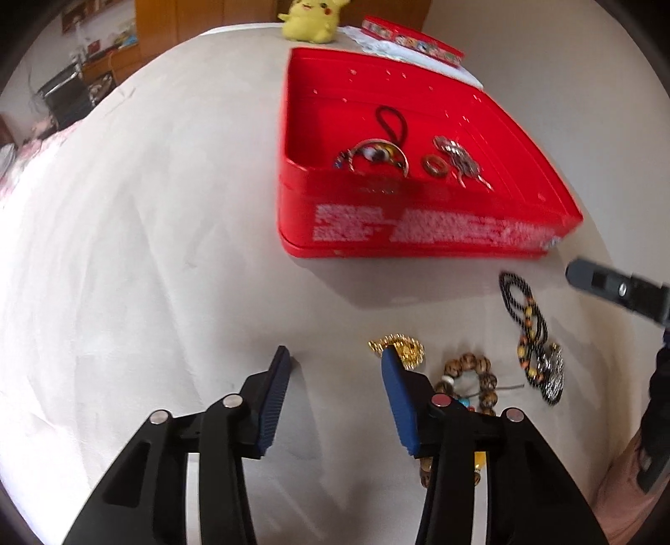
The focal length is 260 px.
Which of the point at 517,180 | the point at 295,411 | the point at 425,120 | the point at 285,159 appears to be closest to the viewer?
the point at 285,159

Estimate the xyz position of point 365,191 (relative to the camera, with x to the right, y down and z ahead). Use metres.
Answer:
(0.013, -0.041, 0.105)

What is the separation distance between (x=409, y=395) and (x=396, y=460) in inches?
2.36

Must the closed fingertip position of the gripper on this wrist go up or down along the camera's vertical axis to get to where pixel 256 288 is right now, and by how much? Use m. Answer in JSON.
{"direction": "up", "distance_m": 0.033}

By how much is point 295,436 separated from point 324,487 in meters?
0.032

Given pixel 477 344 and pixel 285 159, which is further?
pixel 477 344

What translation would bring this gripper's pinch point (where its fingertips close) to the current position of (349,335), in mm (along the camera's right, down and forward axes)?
(8, -8, 4)

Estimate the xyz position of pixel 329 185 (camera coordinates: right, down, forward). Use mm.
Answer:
(-3, -41, 101)

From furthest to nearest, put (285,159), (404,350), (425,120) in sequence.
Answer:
(425,120), (404,350), (285,159)

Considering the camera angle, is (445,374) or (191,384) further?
(445,374)

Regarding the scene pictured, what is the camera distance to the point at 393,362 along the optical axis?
104 mm

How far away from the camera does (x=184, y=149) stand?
0.580 ft

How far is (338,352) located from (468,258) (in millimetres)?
121

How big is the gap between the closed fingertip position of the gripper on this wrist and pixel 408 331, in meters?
0.044

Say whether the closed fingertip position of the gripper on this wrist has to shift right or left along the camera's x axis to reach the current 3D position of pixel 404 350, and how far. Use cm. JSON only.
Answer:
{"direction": "right", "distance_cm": 3.8}

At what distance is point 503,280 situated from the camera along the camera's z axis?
6.63 inches

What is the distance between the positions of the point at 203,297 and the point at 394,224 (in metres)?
0.111

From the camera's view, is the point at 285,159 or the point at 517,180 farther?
the point at 517,180

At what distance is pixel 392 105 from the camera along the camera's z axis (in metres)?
0.258

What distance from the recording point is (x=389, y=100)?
253 millimetres

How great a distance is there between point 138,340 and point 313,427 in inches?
4.22

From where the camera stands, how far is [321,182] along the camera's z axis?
0.321 feet

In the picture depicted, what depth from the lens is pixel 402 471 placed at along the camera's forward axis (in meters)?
0.106

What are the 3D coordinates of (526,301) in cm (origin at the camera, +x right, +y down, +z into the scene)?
(15.7, 1.3, 16.9)

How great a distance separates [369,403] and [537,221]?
16.3 cm

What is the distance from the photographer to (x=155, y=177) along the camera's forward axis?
0.522 feet

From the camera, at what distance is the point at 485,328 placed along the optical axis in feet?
0.496
